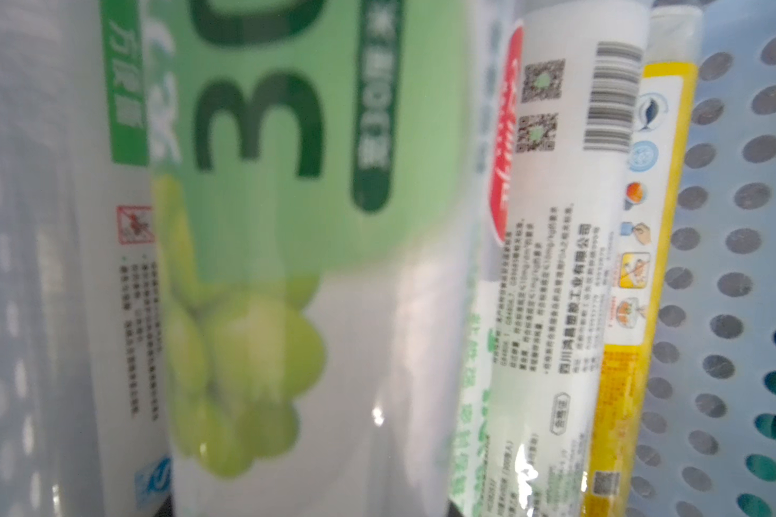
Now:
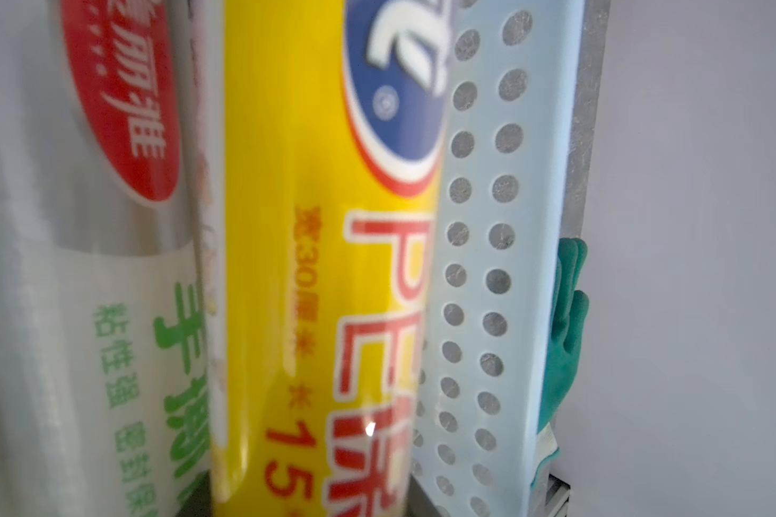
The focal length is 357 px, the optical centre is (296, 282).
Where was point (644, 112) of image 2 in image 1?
out of view
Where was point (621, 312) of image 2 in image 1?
out of view
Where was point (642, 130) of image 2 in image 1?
out of view
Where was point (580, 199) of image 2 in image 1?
out of view
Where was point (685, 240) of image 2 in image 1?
out of view
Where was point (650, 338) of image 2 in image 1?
out of view
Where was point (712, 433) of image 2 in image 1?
out of view
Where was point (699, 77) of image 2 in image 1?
out of view
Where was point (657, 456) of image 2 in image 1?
out of view
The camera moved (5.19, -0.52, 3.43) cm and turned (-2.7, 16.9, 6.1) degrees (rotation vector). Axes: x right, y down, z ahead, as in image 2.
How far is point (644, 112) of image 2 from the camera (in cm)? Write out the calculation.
Match in image 1: out of view, so can't triangulate
Estimated depth ≈ 36.6 cm
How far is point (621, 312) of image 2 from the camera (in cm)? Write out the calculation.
Match in image 1: out of view, so can't triangulate
Estimated depth ≈ 41.0 cm
